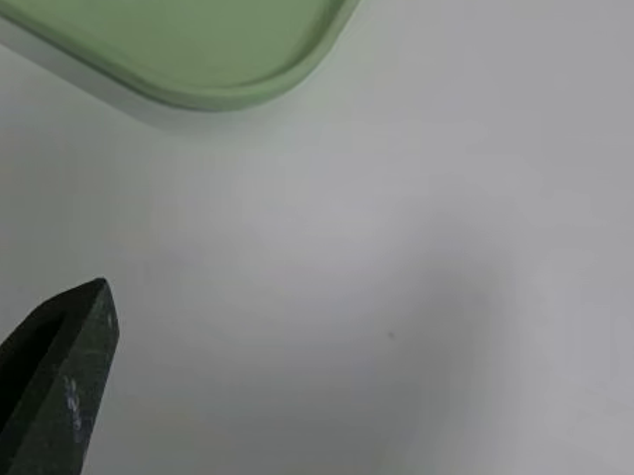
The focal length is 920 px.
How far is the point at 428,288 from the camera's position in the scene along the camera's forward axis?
0.745ft

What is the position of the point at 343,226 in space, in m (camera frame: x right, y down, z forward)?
(0.007, -0.002, 0.228)

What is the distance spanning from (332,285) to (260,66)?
58 mm

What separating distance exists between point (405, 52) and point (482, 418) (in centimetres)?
9.8

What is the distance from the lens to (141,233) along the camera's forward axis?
0.713ft

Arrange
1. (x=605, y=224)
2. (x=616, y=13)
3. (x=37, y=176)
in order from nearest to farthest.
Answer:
1. (x=37, y=176)
2. (x=605, y=224)
3. (x=616, y=13)

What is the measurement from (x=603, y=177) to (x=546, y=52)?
3.9cm

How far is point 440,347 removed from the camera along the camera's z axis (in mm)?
223

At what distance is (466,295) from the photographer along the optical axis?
0.228m

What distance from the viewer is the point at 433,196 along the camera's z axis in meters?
0.236

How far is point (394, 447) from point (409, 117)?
86 millimetres

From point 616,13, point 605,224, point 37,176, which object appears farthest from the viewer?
point 616,13

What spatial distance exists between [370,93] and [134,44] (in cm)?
5.9

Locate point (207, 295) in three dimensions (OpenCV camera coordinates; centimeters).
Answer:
(-2.5, 1.4, 21.5)

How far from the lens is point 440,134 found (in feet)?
0.793

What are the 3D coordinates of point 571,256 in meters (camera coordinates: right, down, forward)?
(0.067, 0.005, 0.238)

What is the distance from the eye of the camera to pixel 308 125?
235 mm

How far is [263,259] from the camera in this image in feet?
0.726

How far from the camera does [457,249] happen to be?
0.761 feet

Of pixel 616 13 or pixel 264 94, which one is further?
pixel 616 13

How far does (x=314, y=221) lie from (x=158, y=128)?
43 millimetres
